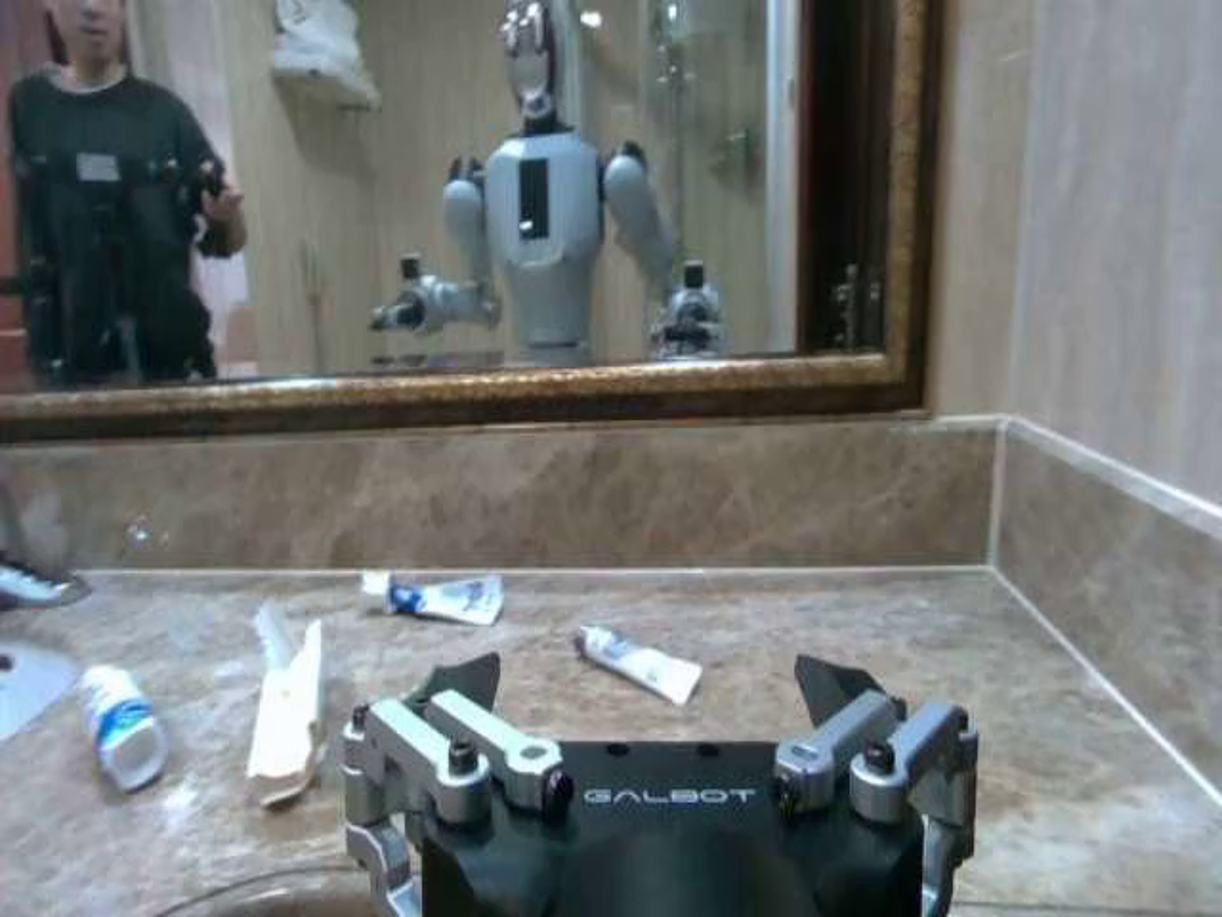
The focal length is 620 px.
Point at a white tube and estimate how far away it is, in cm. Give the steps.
Location: (640, 665)
Endpoints: (575, 639), (695, 688)
Apparent size = √((695 − 575)² + (688 − 639)²) = 130 px
Physical size ≈ 11.2 cm
Distance = focal length × physical size ÷ apparent size = 620 × 11.2 ÷ 130 = 53.4 cm
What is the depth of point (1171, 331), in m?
0.424
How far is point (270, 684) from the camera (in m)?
0.495
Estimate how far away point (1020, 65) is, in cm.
59.3
